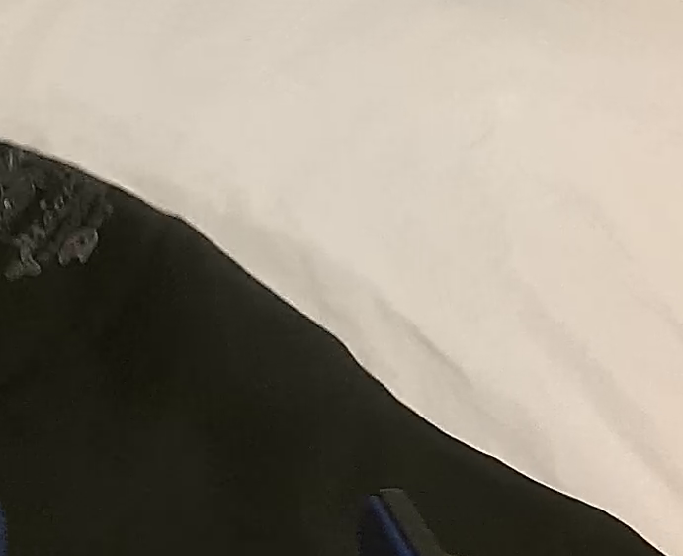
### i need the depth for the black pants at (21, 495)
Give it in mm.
It's 196 mm away.

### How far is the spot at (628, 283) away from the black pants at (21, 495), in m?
0.358 m or so.

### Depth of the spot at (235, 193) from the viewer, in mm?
Around 350 mm.

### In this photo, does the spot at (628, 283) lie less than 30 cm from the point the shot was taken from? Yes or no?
no

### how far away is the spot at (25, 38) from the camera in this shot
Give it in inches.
That's 18.1 in.

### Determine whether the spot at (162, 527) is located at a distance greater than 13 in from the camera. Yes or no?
no

